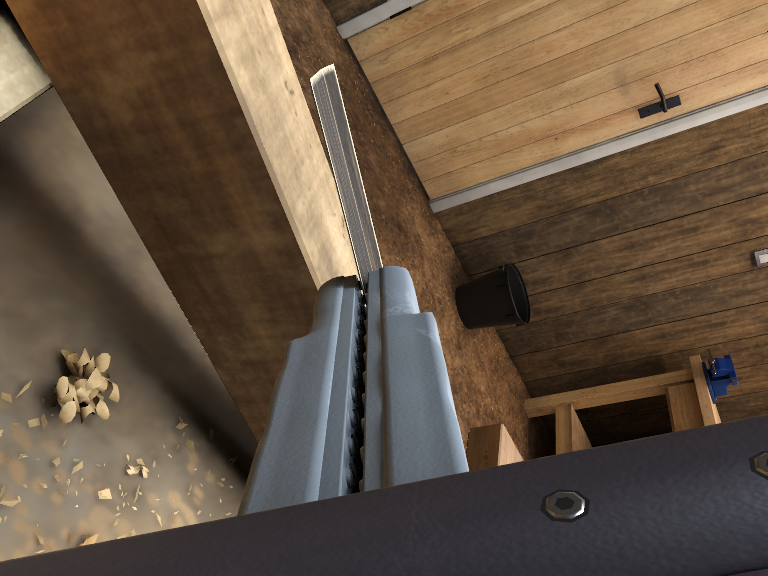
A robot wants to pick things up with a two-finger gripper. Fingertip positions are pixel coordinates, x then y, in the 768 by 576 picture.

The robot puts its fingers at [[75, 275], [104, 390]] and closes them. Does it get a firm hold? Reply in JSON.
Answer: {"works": false, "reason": "finger_hits_object"}

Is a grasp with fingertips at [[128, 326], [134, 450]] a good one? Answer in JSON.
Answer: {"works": false, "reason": "misses"}

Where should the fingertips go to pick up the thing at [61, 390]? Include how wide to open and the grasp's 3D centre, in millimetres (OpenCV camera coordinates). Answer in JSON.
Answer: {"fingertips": [[60, 327], [92, 447]], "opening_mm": 58, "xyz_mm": [-144, 47, 312]}

